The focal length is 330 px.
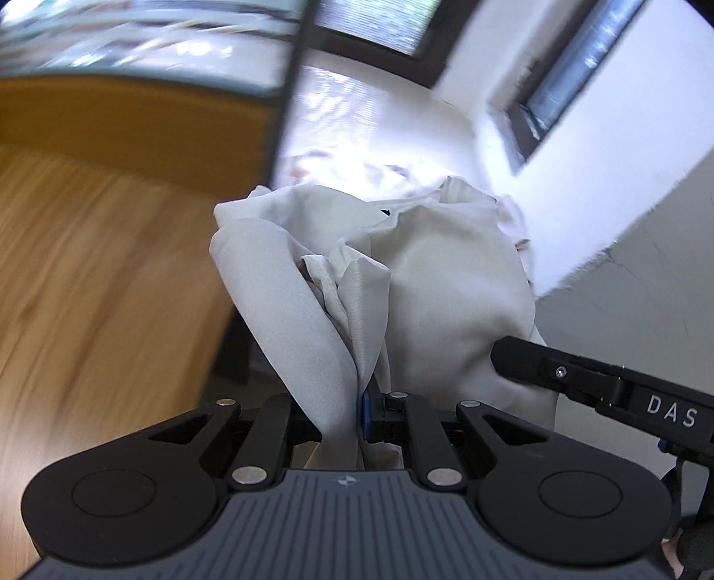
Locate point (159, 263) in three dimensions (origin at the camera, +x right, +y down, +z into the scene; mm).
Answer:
(-186, -34, 286)

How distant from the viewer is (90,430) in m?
0.195

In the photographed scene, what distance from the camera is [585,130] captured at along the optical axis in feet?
1.427

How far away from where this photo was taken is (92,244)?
269 mm

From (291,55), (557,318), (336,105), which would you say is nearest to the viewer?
(291,55)

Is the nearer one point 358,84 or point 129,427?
point 129,427

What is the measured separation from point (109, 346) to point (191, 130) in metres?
0.215

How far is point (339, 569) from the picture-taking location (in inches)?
1.45

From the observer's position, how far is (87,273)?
0.835 ft

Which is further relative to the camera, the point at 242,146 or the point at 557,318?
the point at 557,318

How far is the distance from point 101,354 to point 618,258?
2.043 feet

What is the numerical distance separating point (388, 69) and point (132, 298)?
3.938ft

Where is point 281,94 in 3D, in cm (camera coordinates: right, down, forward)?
(-5.7, -16.7, 23.1)

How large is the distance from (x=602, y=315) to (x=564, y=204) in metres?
0.202

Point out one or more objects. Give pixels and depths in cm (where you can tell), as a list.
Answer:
- white wall (625, 133)
- white garment (428, 285)
- wooden table (89, 277): 25.4 cm

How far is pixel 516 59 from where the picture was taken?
0.792 metres

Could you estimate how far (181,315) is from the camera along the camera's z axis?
10.68 inches

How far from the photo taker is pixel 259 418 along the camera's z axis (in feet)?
0.277
